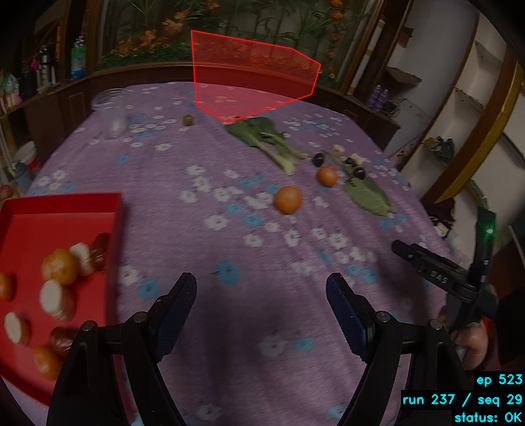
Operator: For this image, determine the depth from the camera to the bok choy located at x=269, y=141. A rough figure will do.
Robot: Approximately 373 millimetres.
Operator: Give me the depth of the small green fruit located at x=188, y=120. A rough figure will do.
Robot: I'd estimate 347 millimetres.
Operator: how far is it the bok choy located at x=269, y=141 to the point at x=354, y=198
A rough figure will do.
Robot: About 196 millimetres.
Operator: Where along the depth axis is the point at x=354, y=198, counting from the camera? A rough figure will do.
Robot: Roughly 339 millimetres.
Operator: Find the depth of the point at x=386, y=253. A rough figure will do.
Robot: Close to 278 millimetres.
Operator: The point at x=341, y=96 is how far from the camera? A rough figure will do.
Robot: The point at x=341, y=96 sits about 1207 millimetres away.
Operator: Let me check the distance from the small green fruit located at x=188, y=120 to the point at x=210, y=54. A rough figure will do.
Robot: That's roughly 1019 millimetres.
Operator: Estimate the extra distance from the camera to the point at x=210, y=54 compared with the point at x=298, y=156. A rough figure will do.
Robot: About 542 millimetres.
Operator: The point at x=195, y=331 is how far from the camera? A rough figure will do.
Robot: 155 millimetres.
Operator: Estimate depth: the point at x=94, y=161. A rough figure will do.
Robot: The camera is 243 millimetres from the point at x=94, y=161.
